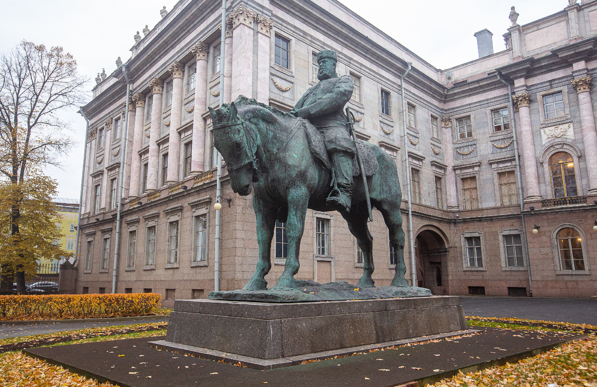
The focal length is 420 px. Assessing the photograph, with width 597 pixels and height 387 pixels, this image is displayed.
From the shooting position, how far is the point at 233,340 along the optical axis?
4.62m

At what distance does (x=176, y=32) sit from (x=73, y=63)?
6.87 m

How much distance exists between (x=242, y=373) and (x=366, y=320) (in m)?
2.03

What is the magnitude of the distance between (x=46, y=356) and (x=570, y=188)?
90.6 ft

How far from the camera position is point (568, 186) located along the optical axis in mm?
24891

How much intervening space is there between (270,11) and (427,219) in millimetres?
15601

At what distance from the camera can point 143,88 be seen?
2636 centimetres

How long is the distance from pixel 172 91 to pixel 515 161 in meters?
21.3

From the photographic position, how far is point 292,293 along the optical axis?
4934 millimetres

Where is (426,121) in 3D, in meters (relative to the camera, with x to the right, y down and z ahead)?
(8.70, -4.93, 28.70)

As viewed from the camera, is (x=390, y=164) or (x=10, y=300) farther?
(x=10, y=300)

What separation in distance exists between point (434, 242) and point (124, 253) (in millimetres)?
20233

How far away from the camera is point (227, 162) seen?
5.07 meters

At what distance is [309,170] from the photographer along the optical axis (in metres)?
5.66

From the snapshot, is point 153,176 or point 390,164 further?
point 153,176

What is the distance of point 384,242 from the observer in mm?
23078

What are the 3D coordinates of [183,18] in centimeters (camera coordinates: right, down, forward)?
(-604, -921, 2217)

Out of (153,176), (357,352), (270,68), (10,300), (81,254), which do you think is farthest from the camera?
(81,254)

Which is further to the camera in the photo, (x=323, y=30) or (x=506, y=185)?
(x=506, y=185)

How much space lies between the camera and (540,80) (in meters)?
26.6

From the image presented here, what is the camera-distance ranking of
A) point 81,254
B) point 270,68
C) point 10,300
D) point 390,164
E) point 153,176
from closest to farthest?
point 390,164 → point 10,300 → point 270,68 → point 153,176 → point 81,254

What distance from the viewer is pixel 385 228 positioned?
2355 cm

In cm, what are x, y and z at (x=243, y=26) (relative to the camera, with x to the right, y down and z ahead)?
(-241, -727, 1830)
